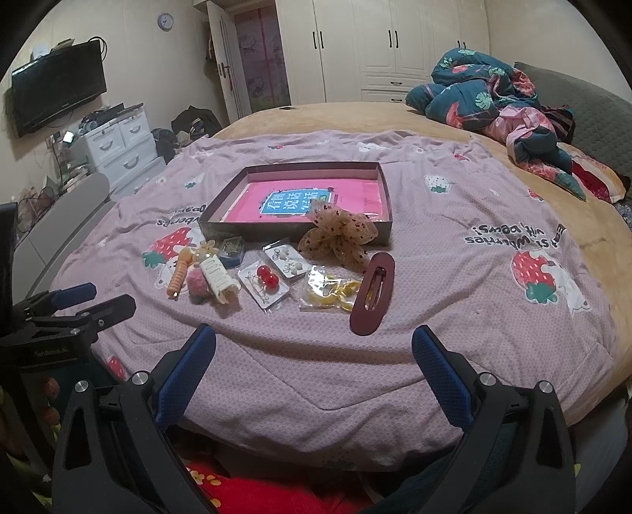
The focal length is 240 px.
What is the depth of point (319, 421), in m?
0.183
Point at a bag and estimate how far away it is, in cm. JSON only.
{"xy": [330, 295], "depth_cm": 26.4}
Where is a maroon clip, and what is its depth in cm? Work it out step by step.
Pixel: (371, 293)
Edge pixels: (359, 289), (390, 300)
Apparent size = √((390 - 359)² + (300 - 289)²) = 33 px
True size ≈ 3.6 cm
Distance from the camera = focal length × true size / apparent size = 240 × 3.6 / 33 = 26.2 cm
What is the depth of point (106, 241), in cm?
42.3
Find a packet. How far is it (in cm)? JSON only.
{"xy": [268, 277], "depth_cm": 28.5}
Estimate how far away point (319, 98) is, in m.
2.275
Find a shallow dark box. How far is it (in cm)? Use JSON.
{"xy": [221, 227], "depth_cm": 35.9}
